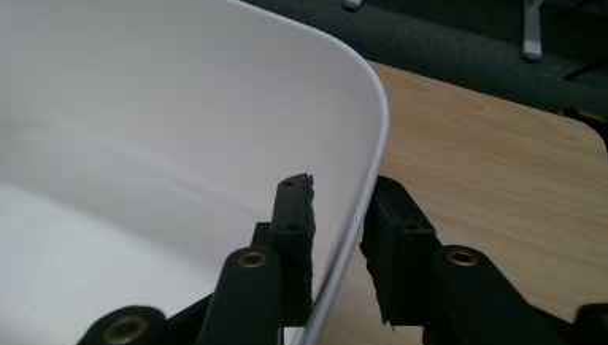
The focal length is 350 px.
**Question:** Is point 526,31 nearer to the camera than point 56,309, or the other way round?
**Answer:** point 56,309

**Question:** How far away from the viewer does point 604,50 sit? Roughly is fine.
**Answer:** 146cm

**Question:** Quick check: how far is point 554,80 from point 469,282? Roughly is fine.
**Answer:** 164cm

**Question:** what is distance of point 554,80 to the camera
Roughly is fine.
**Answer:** 133cm

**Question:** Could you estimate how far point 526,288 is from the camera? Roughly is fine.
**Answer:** 23cm

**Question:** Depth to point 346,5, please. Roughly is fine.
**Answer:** 147cm

